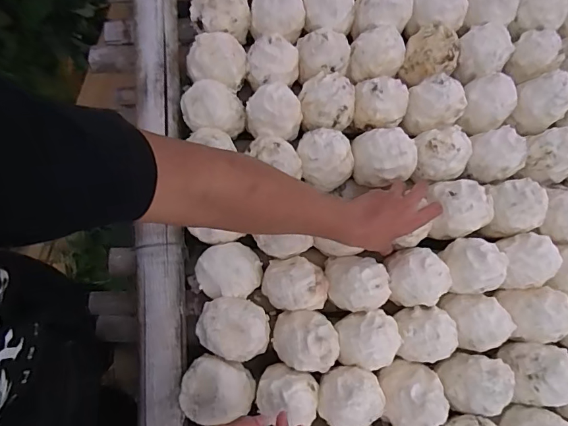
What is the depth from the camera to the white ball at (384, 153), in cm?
68.1
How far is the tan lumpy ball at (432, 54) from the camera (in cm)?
70.8
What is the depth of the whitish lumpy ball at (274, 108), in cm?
68.6
